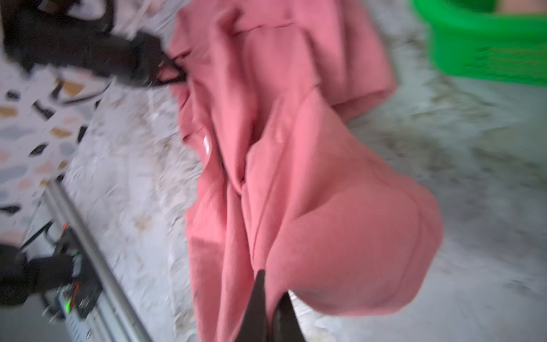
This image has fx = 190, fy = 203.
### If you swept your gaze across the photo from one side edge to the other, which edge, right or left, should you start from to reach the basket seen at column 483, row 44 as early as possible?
Right

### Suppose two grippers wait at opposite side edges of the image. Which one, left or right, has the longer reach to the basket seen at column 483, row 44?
Left

